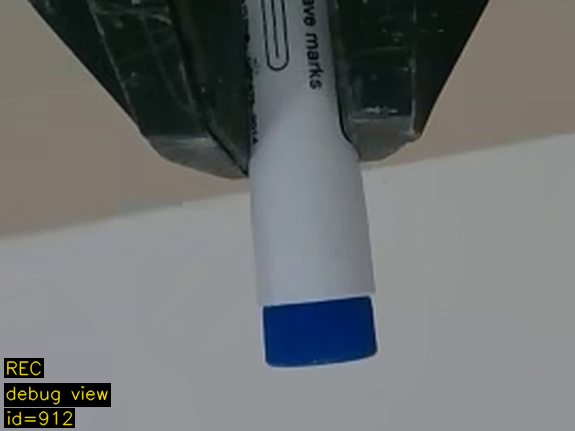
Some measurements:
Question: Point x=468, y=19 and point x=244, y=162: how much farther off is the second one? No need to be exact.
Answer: 0.02 meters

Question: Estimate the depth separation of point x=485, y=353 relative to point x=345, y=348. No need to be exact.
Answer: 0.47 meters

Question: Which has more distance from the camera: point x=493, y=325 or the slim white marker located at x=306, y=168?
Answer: point x=493, y=325

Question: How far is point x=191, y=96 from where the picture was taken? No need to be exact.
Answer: 0.08 meters

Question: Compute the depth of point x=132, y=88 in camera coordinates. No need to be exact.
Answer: 0.08 meters

